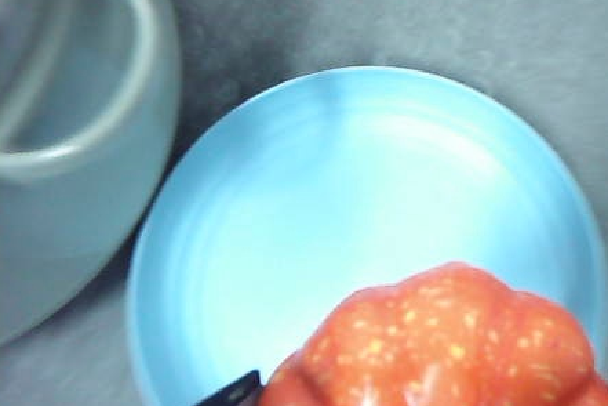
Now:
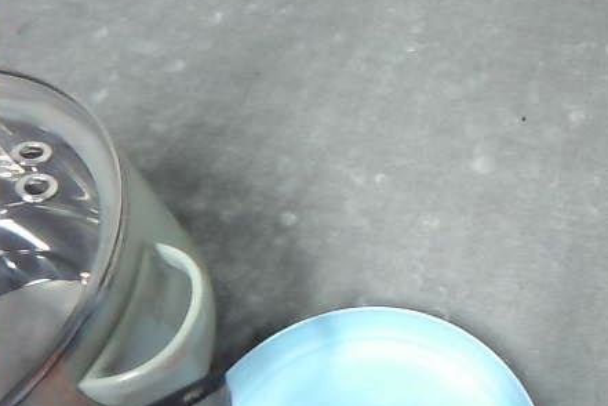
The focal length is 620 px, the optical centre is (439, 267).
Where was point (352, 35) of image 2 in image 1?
out of view
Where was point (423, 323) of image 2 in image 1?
[463, 100]
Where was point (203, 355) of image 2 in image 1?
[171, 113]
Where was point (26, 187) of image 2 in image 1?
out of view
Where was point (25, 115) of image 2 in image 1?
out of view
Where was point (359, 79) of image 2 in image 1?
out of view
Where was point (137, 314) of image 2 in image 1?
[64, 47]
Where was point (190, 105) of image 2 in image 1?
out of view
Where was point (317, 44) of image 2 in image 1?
out of view
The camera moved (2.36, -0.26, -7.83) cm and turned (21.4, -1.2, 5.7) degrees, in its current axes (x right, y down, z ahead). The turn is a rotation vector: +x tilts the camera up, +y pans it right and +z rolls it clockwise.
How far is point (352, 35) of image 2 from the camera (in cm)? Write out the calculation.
Match in image 1: out of view, so can't triangulate
Depth ≈ 53.1 cm
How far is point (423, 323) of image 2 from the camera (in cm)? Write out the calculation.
Match in image 1: (463, 100)
Lens distortion: small
Without the rotation = (463, 100) rotated by (-21.4, 1.2, -5.7) degrees = (470, 333)
Shift in x = 470 − 423 = 47 px
Pixels from centre = 470 − 439 = 31 px
Depth = (focal length × move right − pixels from centre × move ahead) / shift = (620 × 2.36 − 31 × (-7.83)) / 47 = (1463.2 − (-242.73)) / 47 = 1705.93 / 47 = 36.3 cm
